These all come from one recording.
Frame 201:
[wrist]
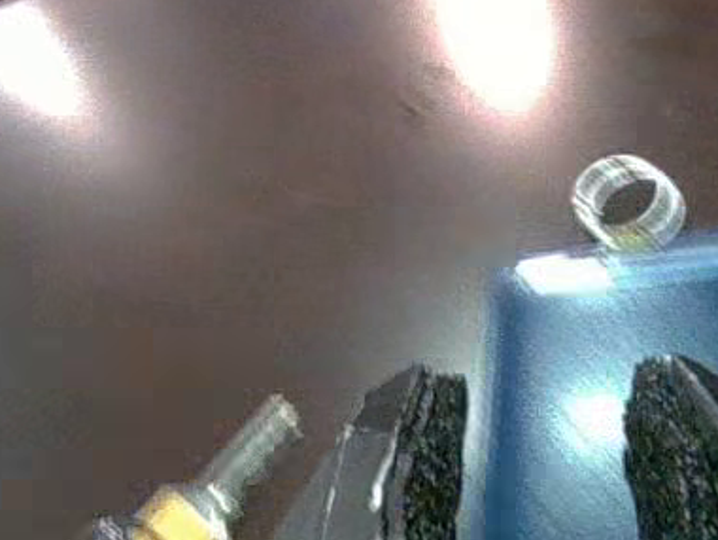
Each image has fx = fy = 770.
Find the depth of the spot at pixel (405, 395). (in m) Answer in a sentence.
The distance from the camera to the spot at pixel (405, 395) is 0.099 m.
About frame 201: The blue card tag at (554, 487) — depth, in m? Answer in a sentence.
The blue card tag at (554, 487) appears at a camera distance of 0.149 m.
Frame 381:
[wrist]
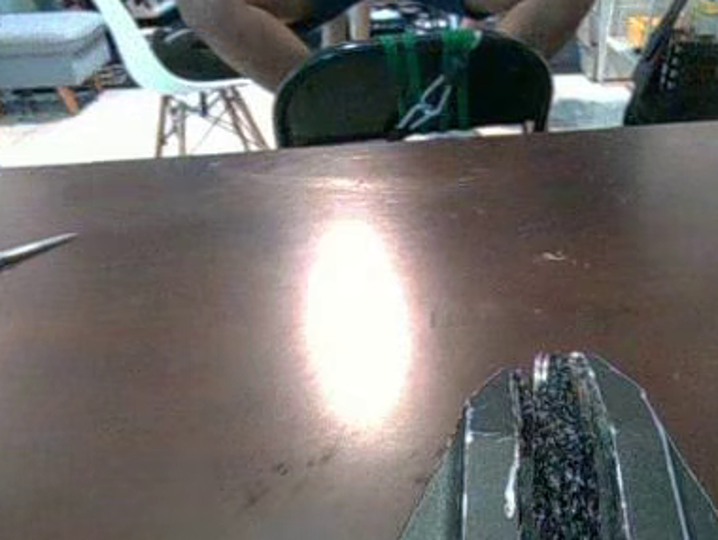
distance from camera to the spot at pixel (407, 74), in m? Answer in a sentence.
The spot at pixel (407, 74) appears at a camera distance of 1.101 m.
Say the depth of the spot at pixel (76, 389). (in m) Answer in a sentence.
In camera coordinates, the spot at pixel (76, 389) has a depth of 0.453 m.
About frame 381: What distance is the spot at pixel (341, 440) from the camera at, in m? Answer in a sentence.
The spot at pixel (341, 440) appears at a camera distance of 0.384 m.
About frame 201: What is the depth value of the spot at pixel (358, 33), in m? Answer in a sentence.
Looking through the camera, the spot at pixel (358, 33) is about 0.296 m away.
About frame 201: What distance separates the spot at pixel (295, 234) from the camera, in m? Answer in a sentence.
The photo places the spot at pixel (295, 234) at a depth of 0.239 m.
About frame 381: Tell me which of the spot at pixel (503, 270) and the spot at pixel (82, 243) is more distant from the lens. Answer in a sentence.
Of the spot at pixel (503, 270) and the spot at pixel (82, 243), the more distant from the viewpoint is the spot at pixel (82, 243).
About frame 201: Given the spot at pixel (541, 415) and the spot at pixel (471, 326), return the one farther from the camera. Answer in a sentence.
Depth comparison of the spot at pixel (541, 415) and the spot at pixel (471, 326): the farther is the spot at pixel (471, 326).
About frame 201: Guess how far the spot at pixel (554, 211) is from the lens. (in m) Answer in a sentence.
The spot at pixel (554, 211) has a depth from the camera of 0.199 m.
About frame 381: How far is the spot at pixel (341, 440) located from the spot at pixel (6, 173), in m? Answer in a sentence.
In the real scene, the spot at pixel (341, 440) and the spot at pixel (6, 173) are separated by 0.553 m, point to point.
